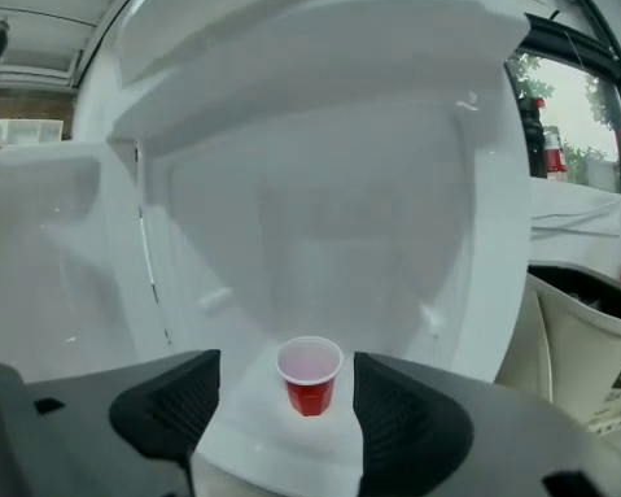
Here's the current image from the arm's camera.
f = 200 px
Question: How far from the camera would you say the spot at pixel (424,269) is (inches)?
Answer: About 13.4 inches.

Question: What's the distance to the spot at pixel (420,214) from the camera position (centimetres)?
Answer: About 32.6 centimetres.

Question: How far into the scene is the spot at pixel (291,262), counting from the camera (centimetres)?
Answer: About 41.4 centimetres.

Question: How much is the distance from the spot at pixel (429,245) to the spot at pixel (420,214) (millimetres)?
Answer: About 58 millimetres.

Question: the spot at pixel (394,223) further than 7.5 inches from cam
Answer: Yes.

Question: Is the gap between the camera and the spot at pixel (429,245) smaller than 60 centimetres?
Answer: Yes.

